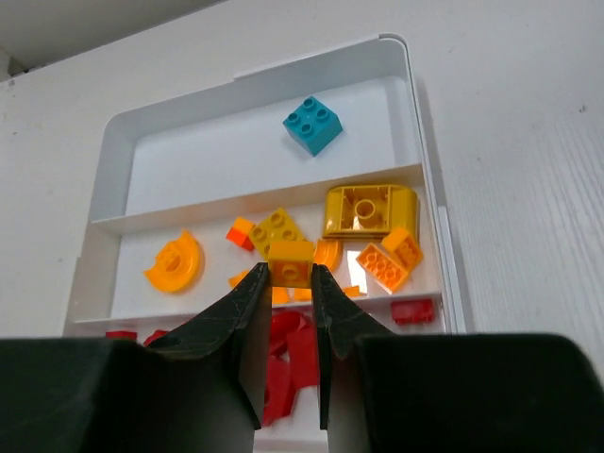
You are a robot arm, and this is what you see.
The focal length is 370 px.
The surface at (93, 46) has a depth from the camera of 49.7 centimetres.
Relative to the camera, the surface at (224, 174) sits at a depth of 31.2 centimetres.
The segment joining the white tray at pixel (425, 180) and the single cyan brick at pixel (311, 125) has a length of 9.7 centimetres.
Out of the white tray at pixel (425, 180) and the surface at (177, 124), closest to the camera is the white tray at pixel (425, 180).
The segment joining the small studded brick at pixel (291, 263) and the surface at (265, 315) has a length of 4.6 centimetres.
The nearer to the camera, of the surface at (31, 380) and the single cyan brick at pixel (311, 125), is the surface at (31, 380).
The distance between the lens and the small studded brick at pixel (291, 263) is 13.6 centimetres.
